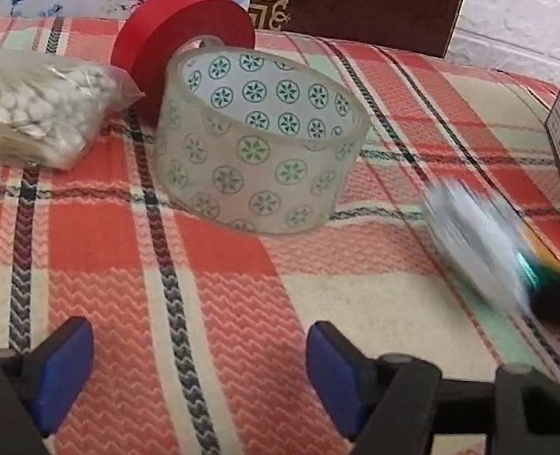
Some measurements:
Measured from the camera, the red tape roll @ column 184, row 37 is 228 millimeters away.
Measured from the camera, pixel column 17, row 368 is 93 millimeters away.
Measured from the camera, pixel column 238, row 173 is 199 millimeters away.
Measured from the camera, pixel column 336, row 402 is 110 millimeters away.
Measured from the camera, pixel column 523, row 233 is 270 millimeters away.
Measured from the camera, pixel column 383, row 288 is 206 millimeters away.
